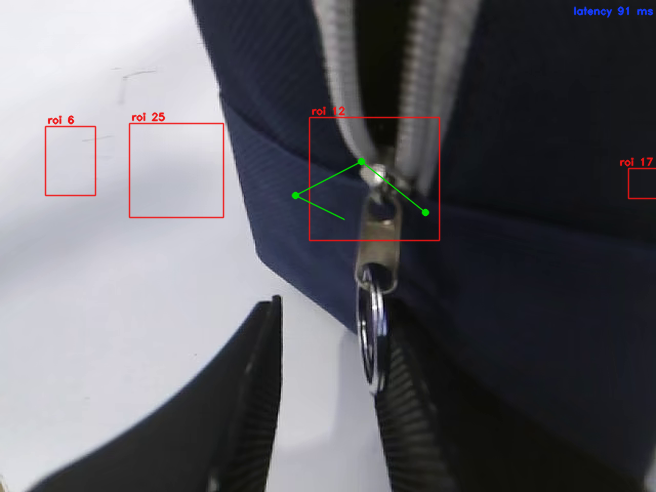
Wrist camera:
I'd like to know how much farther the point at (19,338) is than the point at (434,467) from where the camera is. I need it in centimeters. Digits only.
13.8
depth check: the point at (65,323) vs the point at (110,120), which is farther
point at (110,120)
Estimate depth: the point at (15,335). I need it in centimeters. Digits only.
20.3
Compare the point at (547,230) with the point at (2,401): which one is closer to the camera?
point at (547,230)
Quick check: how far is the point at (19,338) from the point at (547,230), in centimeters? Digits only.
20.3
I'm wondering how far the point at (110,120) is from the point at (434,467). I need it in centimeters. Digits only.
27.8
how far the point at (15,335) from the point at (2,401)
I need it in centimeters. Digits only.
2.9
